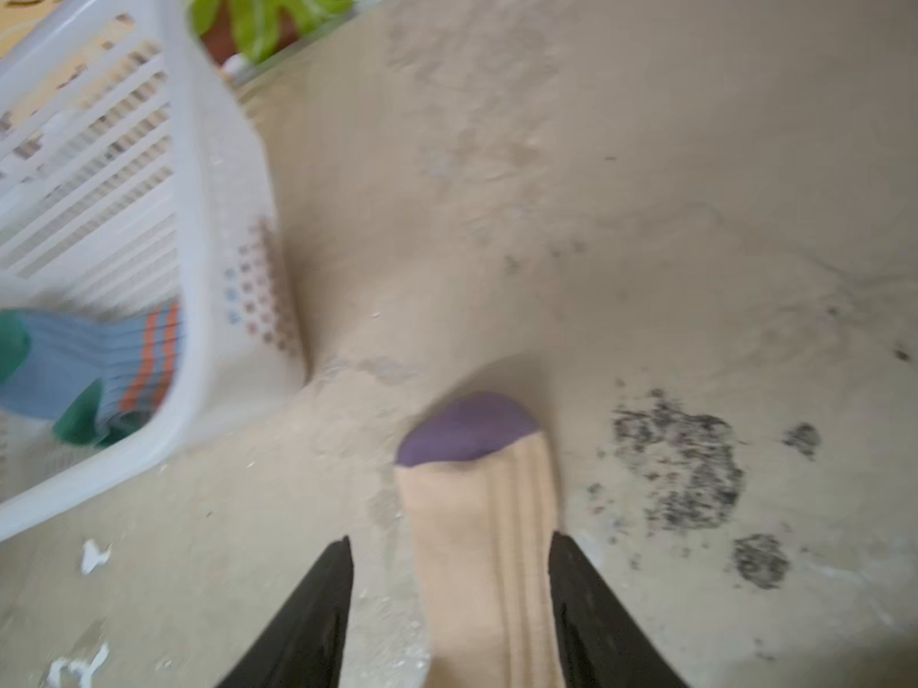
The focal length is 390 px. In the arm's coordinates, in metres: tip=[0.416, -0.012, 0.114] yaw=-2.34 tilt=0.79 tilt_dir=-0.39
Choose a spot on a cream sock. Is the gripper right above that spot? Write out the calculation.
Cream sock: at (485, 535)
Where the gripper would land: (520, 509)
Gap right in the picture ≈ -0.017 m
Gap up in the picture ≈ -0.012 m
Picture right, in the arm's axes = (cos(yaw), sin(yaw)) = (cos(-2.34), sin(-2.34)) = (-0.696, -0.718)
Picture up, in the arm's axes = (-sin(yaw), cos(yaw)) = (0.718, -0.696)
Move = gap right × picture right + gap up × picture up = -0.017 × (-0.696, -0.718) + (-0.012) × (0.718, -0.696) = (0.003, 0.021) m
Goal = tip + move = (0.416, -0.012) + (0.003, 0.021) = (0.419, 0.009) m
Distance to move = √(0.003² + 0.021²) = 0.021 m
Lined up (within 0.02 m)? 0.021 ≥ 0.02, so no
